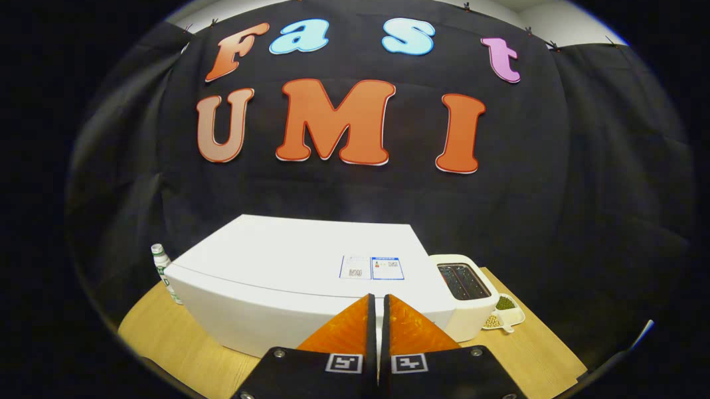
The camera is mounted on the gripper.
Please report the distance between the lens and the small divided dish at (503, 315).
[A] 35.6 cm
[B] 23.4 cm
A
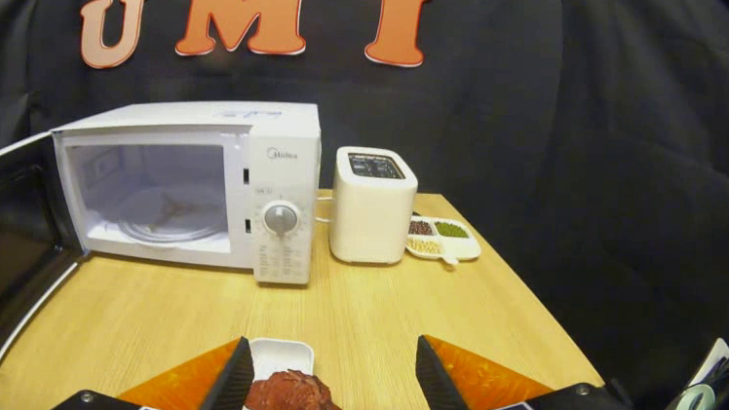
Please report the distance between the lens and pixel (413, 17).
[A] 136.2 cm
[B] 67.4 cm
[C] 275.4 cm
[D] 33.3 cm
B
